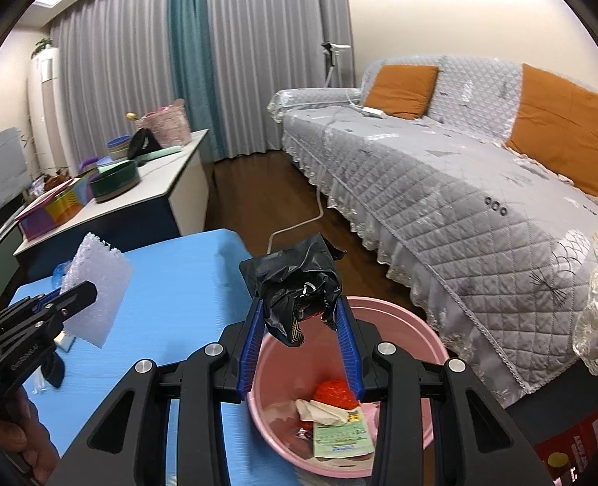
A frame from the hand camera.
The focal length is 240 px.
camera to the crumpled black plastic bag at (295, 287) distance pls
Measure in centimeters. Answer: 12 cm
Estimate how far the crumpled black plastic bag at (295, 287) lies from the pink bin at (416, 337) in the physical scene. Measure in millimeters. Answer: 266 mm
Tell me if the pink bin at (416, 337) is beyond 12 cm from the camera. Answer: Yes
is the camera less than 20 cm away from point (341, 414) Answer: No
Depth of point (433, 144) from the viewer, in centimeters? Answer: 55 cm
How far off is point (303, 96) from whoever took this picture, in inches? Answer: 60 in
